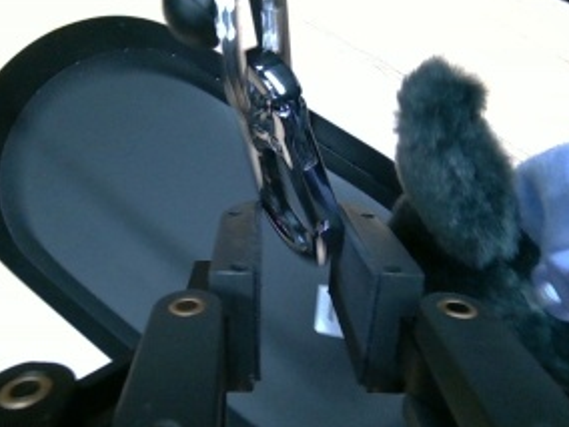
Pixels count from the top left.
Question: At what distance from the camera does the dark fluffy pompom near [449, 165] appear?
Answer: approx. 3.3 inches

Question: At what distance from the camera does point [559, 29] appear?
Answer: approx. 10.3 inches

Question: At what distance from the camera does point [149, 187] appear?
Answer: approx. 9.5 inches

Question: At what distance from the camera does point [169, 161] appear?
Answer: approx. 9.6 inches

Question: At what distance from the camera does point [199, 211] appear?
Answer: approx. 9.3 inches

